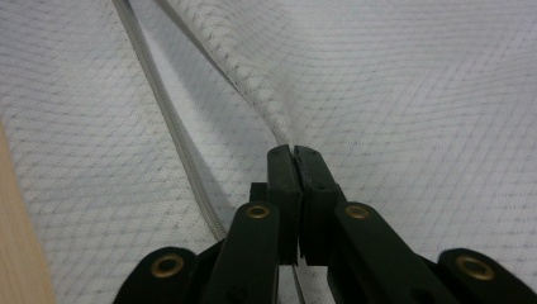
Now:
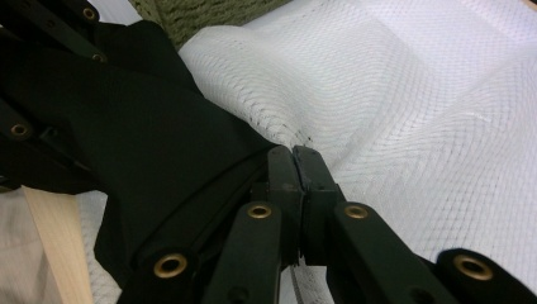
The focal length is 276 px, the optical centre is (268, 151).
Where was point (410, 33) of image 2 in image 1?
out of view
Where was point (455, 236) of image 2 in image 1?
[518, 191]
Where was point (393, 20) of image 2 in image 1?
out of view
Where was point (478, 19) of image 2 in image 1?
out of view
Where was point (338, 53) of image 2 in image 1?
out of view
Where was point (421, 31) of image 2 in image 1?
out of view
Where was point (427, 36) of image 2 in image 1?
out of view
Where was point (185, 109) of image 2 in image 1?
out of view
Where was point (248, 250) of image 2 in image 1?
on the gripper
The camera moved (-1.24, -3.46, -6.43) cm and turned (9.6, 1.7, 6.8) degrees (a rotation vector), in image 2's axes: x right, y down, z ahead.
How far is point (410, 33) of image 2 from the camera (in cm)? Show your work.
Same point in image 1: out of view, so can't triangulate
Estimated depth ≈ 29.7 cm
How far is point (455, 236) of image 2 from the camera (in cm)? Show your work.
Same point in image 1: (518, 191)
Lens distortion: small
Without the rotation = (518, 191) rotated by (-9.6, -1.7, -6.8) degrees = (516, 208)
Shift in x = 516 − 455 = 61 px
Pixels from centre = 516 − 268 = 248 px
Depth = (focal length × move right − pixels from centre × move ahead) / shift = (276 × (-1.24) − 248 × (-6.43)) / 61 = (-342.24 − (-1594.64)) / 61 = 1252.4 / 61 = 20.5 cm
